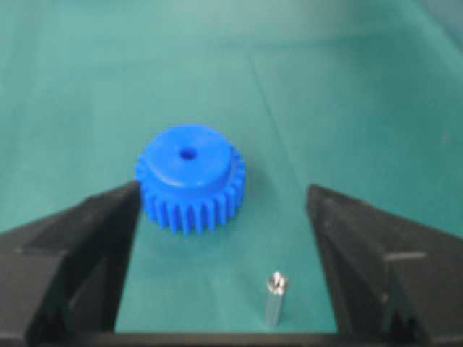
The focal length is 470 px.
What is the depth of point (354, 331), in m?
0.118
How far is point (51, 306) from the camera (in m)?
0.087
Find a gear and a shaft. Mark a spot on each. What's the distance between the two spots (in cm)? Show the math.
Gear: at (189, 176), depth ≈ 31.3 cm
Shaft: at (275, 296), depth ≈ 26.7 cm
Gap in the image plane ≈ 8.7 cm
Depth gap = 31.3 - 26.7 = 4.6 cm
Total distance = √(gap in the image plane² + depth gap²) = √(8.7² + 4.6²) = 9.8 cm
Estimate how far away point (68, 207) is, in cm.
35.1
